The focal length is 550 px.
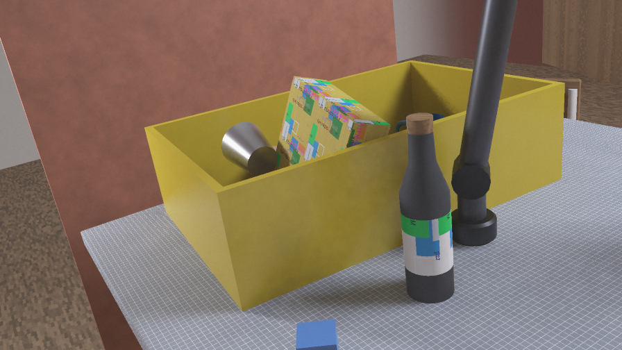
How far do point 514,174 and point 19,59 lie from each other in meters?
1.01

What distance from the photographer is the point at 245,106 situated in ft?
3.47

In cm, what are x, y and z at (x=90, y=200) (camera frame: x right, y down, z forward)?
(-52.3, 6.0, 130.4)

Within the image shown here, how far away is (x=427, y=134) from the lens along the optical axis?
0.61 metres

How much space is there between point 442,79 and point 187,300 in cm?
68.8

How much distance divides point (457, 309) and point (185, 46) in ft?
3.12

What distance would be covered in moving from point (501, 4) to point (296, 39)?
0.88 m

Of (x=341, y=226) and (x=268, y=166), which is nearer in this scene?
(x=341, y=226)

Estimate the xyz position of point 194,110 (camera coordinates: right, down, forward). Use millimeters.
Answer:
(-295, -164, 1384)

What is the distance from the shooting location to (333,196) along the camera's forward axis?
73.4cm

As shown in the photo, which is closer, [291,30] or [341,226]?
[341,226]

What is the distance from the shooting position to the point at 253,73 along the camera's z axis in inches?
56.95

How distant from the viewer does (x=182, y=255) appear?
34.69 inches

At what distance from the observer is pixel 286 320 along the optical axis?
2.247 feet

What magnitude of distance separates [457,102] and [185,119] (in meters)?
0.54

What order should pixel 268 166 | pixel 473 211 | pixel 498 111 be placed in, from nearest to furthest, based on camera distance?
pixel 473 211, pixel 498 111, pixel 268 166

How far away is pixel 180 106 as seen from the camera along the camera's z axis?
1364mm

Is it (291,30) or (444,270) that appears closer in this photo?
(444,270)

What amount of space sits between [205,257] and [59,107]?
0.62 meters

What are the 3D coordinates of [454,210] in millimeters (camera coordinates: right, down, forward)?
(222, 54, 849)

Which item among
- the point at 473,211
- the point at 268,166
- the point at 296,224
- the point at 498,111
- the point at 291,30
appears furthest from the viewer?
the point at 291,30

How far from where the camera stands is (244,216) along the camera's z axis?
2.225ft

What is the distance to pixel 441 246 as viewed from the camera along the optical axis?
25.57 inches
